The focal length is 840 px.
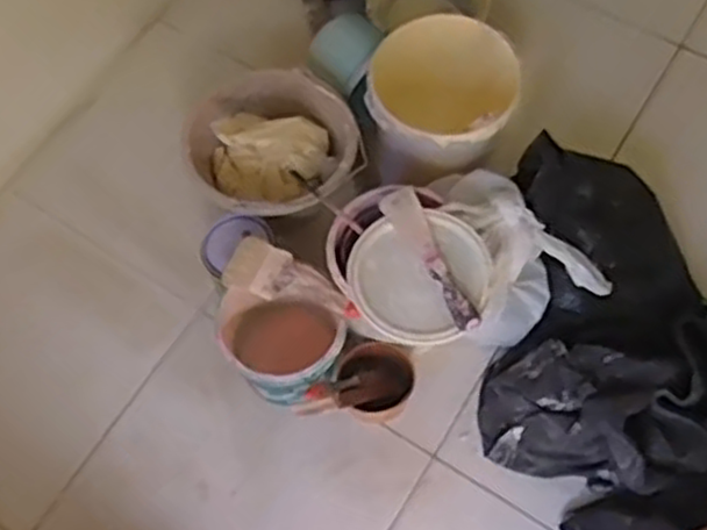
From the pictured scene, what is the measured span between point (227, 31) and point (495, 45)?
514 millimetres

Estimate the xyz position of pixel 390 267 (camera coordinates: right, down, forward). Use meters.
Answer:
(0.045, 0.004, 1.033)

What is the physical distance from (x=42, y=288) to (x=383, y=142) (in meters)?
0.523

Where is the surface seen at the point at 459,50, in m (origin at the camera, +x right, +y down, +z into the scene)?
(0.146, -0.296, 1.161)

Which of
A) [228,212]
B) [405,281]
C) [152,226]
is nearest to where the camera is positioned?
[405,281]

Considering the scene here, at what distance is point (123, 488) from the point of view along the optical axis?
1102 millimetres

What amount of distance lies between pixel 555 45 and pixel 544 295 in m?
0.455

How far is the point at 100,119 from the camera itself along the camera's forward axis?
54.52 inches

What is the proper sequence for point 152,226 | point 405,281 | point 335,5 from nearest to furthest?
point 405,281 → point 152,226 → point 335,5

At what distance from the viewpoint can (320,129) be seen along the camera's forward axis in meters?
1.207

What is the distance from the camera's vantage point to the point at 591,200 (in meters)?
1.122

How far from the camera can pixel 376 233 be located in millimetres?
1047

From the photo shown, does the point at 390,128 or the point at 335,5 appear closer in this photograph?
the point at 390,128

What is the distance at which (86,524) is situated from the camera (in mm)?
1097

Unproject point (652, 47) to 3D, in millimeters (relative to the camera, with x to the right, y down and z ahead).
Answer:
(481, -351, 1372)

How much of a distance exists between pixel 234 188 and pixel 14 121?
0.401 m

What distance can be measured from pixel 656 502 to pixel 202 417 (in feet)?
1.993

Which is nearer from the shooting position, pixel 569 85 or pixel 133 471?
pixel 133 471

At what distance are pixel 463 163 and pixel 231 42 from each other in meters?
0.516

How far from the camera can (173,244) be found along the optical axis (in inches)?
49.90

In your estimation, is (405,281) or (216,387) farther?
(216,387)

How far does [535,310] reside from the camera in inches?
44.23

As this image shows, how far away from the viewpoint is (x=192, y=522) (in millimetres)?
1097
